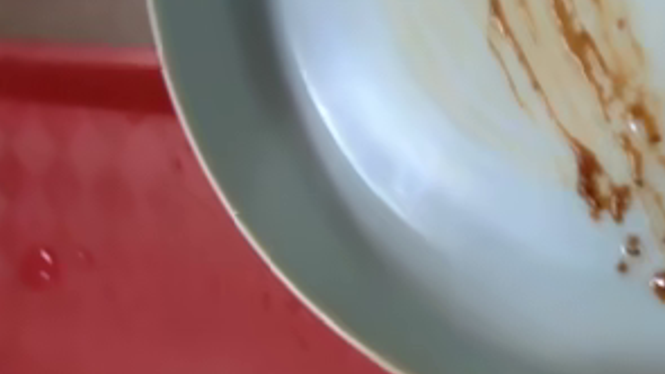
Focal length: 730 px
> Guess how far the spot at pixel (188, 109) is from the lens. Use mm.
Close to 147 millimeters.
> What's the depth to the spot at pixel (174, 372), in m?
The spot at pixel (174, 372) sits about 0.19 meters away.
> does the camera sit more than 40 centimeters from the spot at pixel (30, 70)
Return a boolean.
False
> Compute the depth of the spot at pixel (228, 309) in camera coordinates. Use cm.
About 18 centimeters.
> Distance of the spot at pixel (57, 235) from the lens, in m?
Looks like 0.20 meters.
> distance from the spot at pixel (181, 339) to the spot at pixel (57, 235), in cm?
5 centimeters or so.
